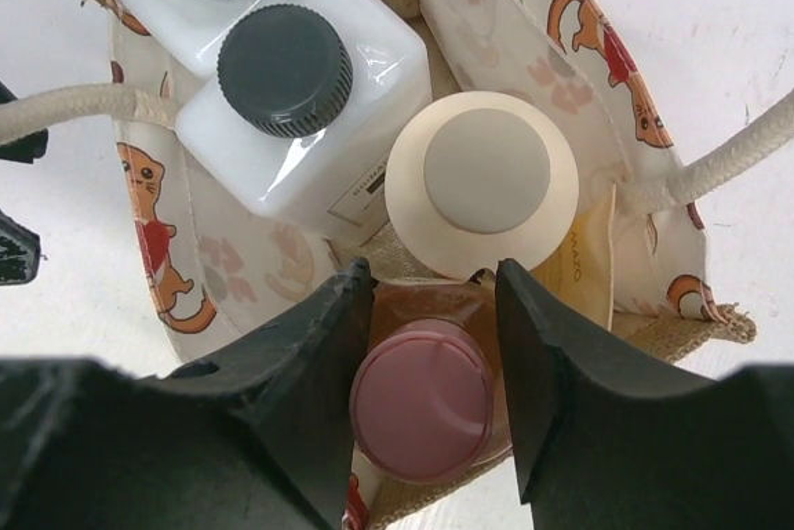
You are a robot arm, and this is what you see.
Prompt: do i go right to grab the cream bottle at column 483, row 184? Yes or no? It may not be in the frame, in which case answer missing.
Response: yes

